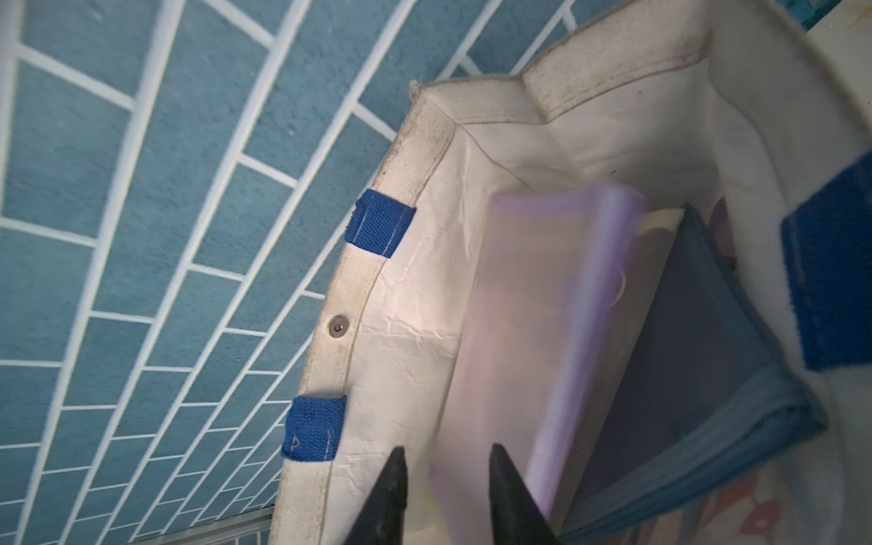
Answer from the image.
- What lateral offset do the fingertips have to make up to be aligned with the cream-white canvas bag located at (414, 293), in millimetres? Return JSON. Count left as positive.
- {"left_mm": 21}
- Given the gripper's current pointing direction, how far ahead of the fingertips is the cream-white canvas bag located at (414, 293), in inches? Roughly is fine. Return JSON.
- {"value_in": 6}
